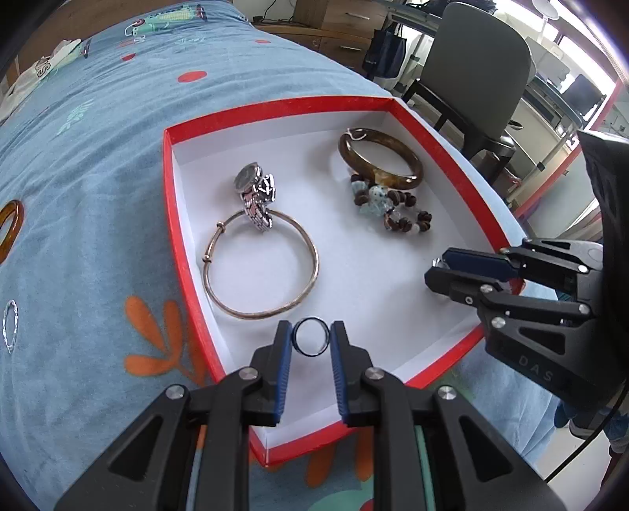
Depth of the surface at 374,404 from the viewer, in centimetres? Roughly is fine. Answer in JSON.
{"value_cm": 7}
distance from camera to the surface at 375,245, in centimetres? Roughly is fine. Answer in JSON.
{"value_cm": 16}
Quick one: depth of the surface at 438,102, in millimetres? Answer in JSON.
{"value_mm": 656}
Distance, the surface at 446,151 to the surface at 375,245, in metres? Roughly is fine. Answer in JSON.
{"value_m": 0.11}
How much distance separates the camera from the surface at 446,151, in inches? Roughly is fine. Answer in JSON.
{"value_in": 6}
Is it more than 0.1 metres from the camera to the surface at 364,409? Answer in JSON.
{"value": false}
